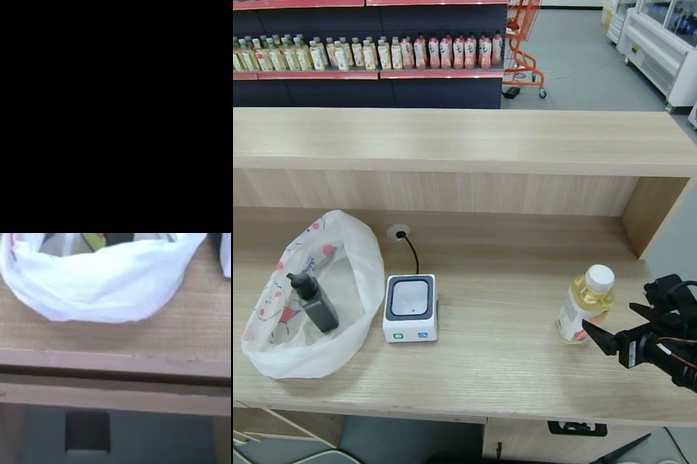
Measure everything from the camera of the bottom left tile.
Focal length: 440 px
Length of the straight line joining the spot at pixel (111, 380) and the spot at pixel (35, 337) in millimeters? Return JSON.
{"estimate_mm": 122}

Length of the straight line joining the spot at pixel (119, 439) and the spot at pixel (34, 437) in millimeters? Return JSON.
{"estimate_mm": 211}

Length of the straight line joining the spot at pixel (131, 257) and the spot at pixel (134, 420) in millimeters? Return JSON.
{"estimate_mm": 827}

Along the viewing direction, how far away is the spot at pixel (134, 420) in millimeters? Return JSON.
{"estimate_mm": 1144}

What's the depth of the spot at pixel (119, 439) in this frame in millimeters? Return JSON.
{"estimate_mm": 1101}

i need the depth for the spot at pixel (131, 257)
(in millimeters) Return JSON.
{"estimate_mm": 359}

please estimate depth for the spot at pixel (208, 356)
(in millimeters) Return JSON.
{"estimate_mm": 429}

